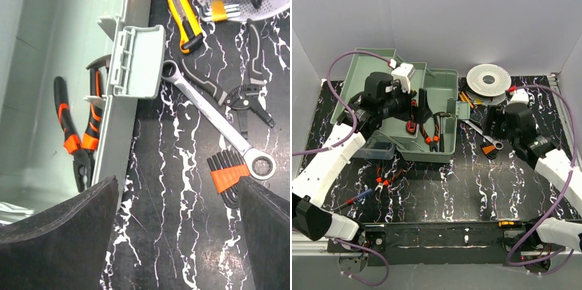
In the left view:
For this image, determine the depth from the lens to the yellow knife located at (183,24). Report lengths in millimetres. 398
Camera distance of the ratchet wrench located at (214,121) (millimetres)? 367
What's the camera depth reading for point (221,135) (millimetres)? 367
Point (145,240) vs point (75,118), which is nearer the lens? point (145,240)
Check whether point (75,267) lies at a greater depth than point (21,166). no
